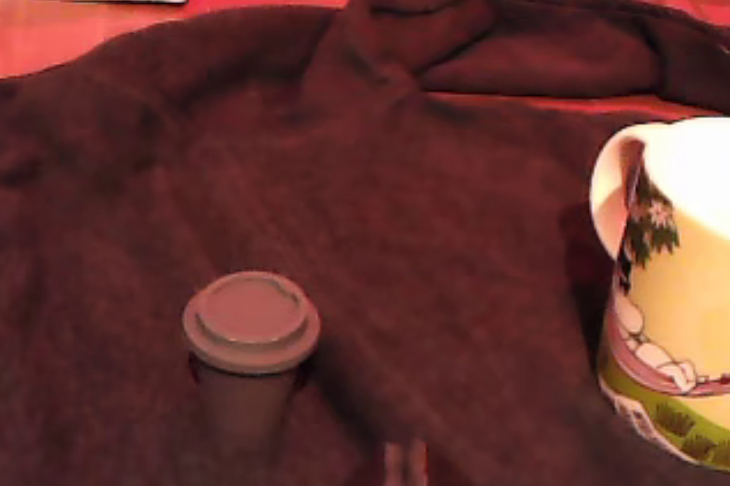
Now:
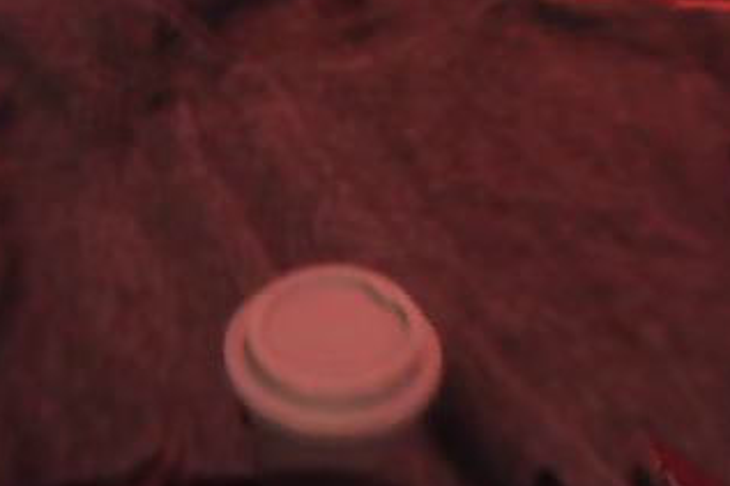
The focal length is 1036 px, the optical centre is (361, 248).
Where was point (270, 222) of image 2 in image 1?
[219, 251]
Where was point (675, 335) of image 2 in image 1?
[496, 335]
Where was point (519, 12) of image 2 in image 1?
[414, 108]
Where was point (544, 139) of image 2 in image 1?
[423, 201]
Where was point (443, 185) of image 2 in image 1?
[345, 230]
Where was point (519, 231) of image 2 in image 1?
[396, 264]
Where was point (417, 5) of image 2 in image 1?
[337, 100]
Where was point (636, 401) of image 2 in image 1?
[461, 375]
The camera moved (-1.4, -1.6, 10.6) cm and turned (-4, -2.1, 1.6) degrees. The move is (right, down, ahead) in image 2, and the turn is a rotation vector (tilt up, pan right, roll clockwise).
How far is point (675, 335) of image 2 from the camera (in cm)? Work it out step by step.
In image 1: (496, 335)
Lens distortion: small
Corrected for the turn = (496, 335) rotated by (4, 2.1, -1.6) degrees = (536, 258)
Shift in x = 536 - 675 = -139 px
Pixels from centre = 536 - 361 = 175 px
Depth = (focal length · move right - pixels from centre · move ahead) / shift = (1036 · (-1.4) - 175 · 10.6) / (-139) = (-1450.4 - 1855) / (-139) = -3305.4 / (-139) = 23.8 cm
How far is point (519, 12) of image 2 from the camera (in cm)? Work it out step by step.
In image 1: (414, 108)
Lens distortion: small
Corrected for the turn = (414, 108) rotated by (4, 2.1, -1.6) degrees = (448, 31)
Shift in x = 448 - 519 = -71 px
Pixels from centre = 448 - 361 = 87 px
Depth = (focal length · move right - pixels from centre · move ahead) / shift = (1036 · (-1.4) - 87 · 10.6) / (-71) = (-1450.4 - 922.2) / (-71) = -2372.6 / (-71) = 33.4 cm
